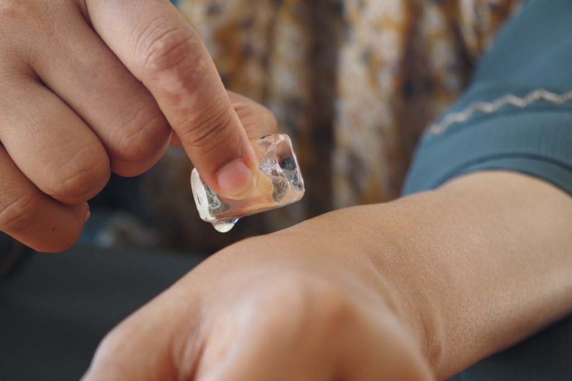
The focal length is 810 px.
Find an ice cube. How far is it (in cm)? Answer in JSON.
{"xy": [267, 187], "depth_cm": 21.7}
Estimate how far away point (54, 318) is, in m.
0.28
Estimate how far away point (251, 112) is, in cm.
24.1
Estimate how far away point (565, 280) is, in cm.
22.1
